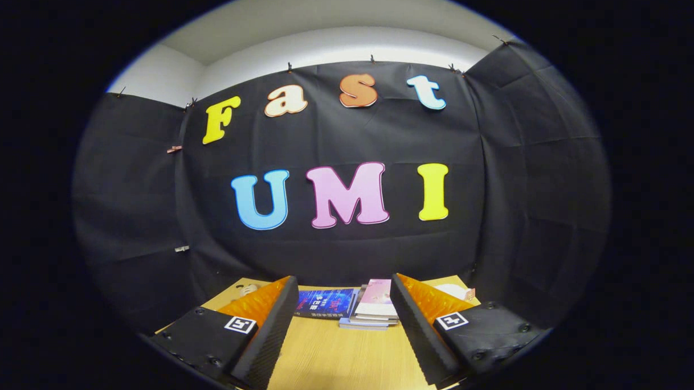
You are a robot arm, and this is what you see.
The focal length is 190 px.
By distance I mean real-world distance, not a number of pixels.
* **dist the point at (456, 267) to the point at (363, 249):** 57.1 cm
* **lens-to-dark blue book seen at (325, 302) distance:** 57.0 cm
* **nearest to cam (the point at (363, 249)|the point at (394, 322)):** the point at (394, 322)
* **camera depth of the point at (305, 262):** 86.4 cm
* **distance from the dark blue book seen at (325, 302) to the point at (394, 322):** 26.5 cm
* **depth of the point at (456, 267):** 85.0 cm
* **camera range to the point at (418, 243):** 85.4 cm
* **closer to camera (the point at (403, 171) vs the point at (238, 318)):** the point at (238, 318)
